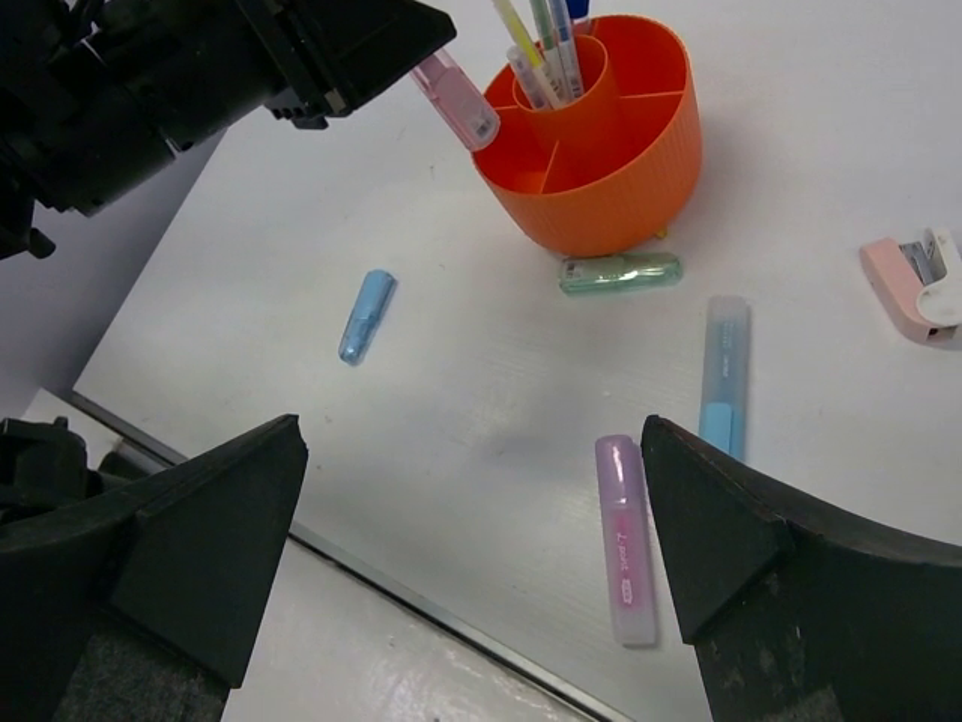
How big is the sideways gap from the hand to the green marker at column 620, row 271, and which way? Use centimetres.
Roughly 9.2cm right for the green marker at column 620, row 271.
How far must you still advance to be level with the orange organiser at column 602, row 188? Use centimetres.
Something like 22.0cm.
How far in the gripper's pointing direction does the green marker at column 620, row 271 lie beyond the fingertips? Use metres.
It's 0.231m.
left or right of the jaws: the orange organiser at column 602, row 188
Right, that's it.
